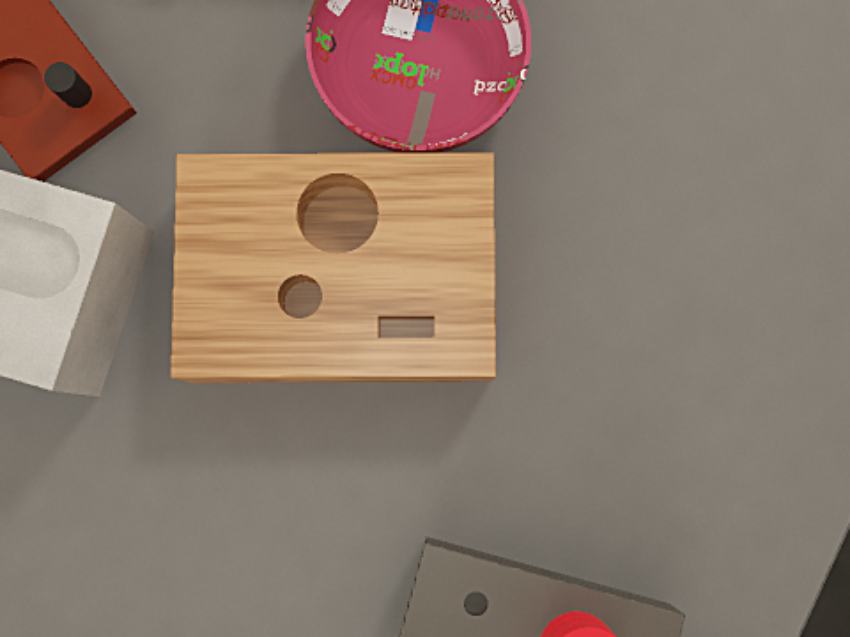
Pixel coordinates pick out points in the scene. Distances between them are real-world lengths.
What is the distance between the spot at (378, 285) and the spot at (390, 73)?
12.0 centimeters

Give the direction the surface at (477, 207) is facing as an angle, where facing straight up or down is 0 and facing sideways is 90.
0°

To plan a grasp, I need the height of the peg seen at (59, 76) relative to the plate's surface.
2.4 centimeters

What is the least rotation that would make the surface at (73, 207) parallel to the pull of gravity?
90°

